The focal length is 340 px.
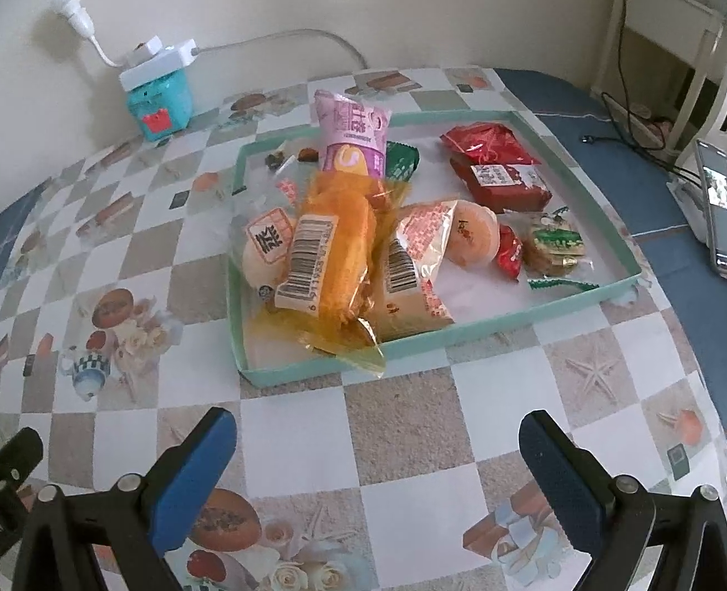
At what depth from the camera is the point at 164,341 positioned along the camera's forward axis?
0.22 meters

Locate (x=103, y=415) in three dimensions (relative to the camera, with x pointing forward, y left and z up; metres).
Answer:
(0.191, 0.199, -0.088)

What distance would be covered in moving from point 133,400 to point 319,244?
180mm

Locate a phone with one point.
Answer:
(721, 208)

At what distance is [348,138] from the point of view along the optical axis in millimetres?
216

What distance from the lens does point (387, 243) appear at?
195mm

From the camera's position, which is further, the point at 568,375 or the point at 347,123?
the point at 347,123

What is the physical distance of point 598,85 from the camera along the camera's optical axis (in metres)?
0.44

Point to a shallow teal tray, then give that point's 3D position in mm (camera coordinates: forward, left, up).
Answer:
(580, 297), at (192, -143, 0)

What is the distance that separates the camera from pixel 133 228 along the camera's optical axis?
0.962 feet

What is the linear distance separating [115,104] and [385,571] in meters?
0.66

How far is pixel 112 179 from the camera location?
1.175 feet

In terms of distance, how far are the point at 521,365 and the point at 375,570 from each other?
5.98 inches

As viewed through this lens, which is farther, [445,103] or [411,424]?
[445,103]

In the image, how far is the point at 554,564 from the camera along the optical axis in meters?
0.12

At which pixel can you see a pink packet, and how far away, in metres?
[355,142], 0.216 metres

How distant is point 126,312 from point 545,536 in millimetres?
344

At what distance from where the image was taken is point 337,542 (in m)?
0.15

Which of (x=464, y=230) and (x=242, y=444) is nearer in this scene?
(x=242, y=444)

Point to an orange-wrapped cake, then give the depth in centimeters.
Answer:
[336, 247], 16.2 centimeters

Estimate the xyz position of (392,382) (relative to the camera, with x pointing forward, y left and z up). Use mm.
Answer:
(199, -17, -52)
